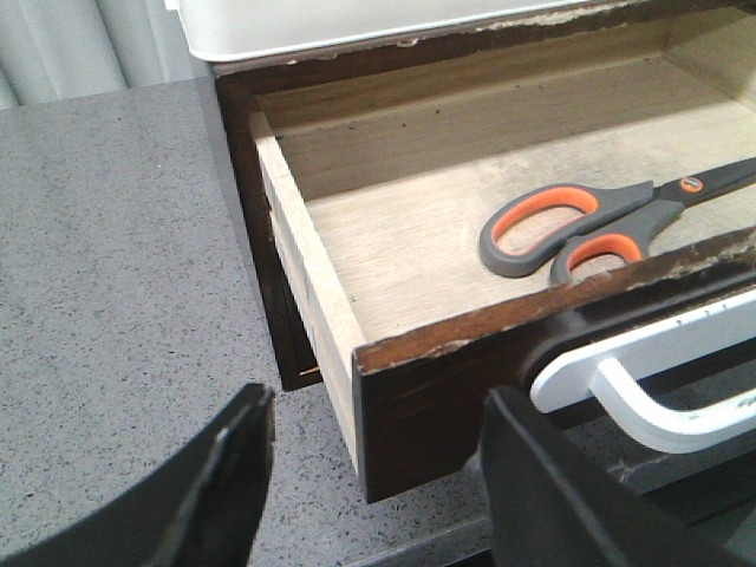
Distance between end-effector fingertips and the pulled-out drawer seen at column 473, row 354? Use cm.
5.1 cm
